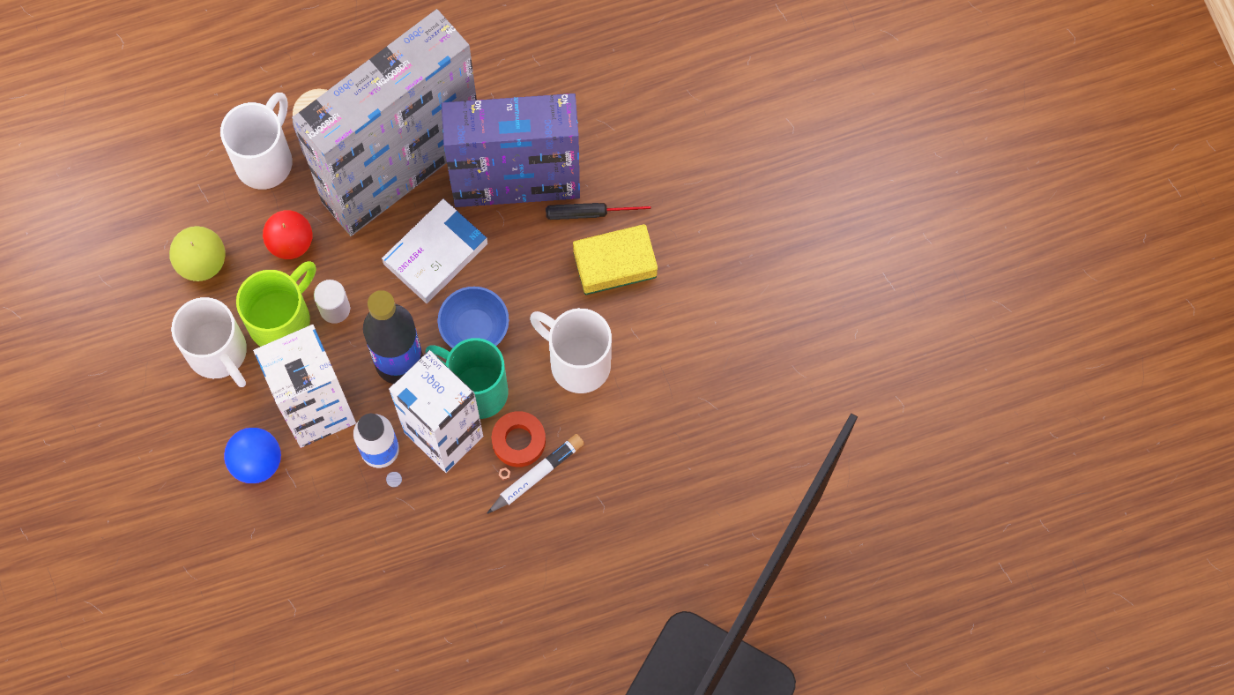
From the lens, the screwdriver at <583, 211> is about 2.67 m away.
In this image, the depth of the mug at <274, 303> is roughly 2.64 m.
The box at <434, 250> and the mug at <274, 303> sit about 0.21 m from each other.
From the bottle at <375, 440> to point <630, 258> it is 0.39 m.
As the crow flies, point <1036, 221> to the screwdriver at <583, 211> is 0.57 m.
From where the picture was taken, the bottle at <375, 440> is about 2.50 m away.
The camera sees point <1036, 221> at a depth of 2.69 m.
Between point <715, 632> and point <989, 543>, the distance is 0.35 m.
